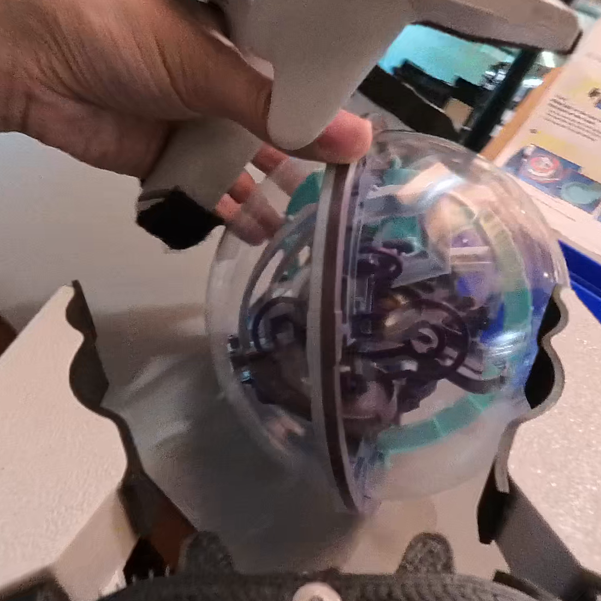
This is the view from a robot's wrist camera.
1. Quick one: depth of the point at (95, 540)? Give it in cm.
Approx. 6.4 centimeters
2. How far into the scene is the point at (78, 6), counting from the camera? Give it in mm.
Approx. 134 millimeters
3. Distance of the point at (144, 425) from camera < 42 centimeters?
Yes
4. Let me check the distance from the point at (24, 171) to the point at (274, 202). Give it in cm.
Approx. 26.6 centimeters
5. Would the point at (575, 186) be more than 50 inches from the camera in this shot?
No
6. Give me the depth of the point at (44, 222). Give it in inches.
Approx. 11.3 inches
